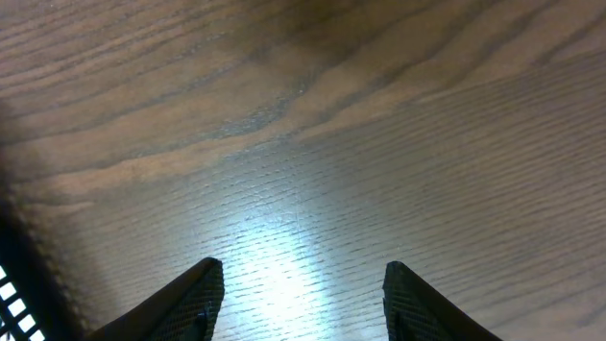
Query: how far away is the spot at 381,277 from the camera in this shot
Measure in cm. Round it. Just the number.
Result: 21
Query: camera to the spot at 243,247 distance pls
Measure in cm. Round it. Just the number.
Result: 21
Query: From the camera's point of view, is the spot at 245,49 more than 8.9 centimeters away?
Result: Yes.
Query: Depth reading at the spot at 44,38, in cm? Round it. Just the number.
Result: 18
Query: Checking: how far is the spot at 69,304 from my camera right now, in cm? Round it. Just the number.
Result: 22
Query: Estimate depth: the spot at 28,24. Measure in cm. Round it. Just the number.
Result: 18
Query: Camera-to-spot at 33,73 range, in cm? Round it. Just the number.
Result: 18
